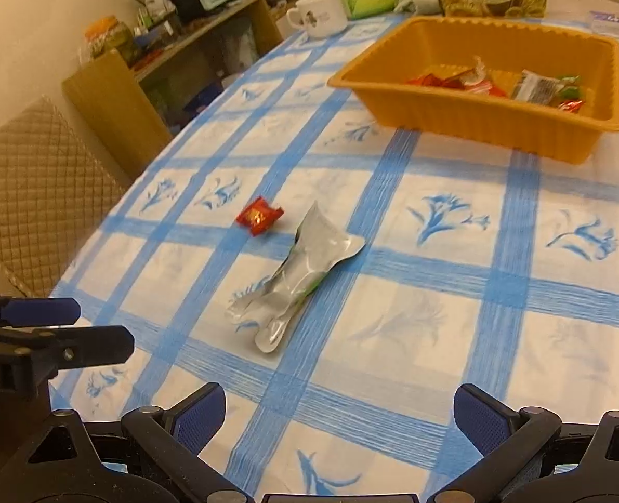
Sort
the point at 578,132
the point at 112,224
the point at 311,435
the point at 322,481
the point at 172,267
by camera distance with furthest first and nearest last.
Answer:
the point at 112,224 → the point at 172,267 → the point at 578,132 → the point at 311,435 → the point at 322,481

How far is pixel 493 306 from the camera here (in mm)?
229

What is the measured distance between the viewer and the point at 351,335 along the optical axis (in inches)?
9.97

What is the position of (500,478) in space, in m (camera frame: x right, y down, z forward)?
(0.034, 0.040, 0.055)

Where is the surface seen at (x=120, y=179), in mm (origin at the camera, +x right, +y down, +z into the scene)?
(-670, -269, 1248)

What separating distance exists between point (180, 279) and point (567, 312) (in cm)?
32.2

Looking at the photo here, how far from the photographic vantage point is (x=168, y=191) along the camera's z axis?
475 millimetres

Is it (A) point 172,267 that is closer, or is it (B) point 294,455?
(B) point 294,455

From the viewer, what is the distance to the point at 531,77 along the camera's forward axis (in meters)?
0.34

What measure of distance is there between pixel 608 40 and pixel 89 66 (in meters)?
1.15

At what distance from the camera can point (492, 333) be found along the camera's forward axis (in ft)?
0.71

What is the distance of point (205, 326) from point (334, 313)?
111 mm

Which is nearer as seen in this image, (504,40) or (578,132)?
(578,132)

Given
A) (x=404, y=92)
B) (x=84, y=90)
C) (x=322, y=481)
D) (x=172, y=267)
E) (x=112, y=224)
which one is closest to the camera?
(x=322, y=481)

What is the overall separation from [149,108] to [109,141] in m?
0.33

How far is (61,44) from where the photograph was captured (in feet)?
3.15

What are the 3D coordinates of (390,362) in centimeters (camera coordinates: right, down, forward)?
(5.0, 6.9, 23.1)

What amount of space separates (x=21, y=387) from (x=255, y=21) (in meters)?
1.42

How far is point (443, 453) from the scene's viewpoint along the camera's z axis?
18.4 centimetres

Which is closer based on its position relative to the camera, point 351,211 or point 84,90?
point 351,211

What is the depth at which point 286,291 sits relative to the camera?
0.898ft

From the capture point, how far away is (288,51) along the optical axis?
26.73 inches

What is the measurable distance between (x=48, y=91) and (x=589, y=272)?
1.40 metres
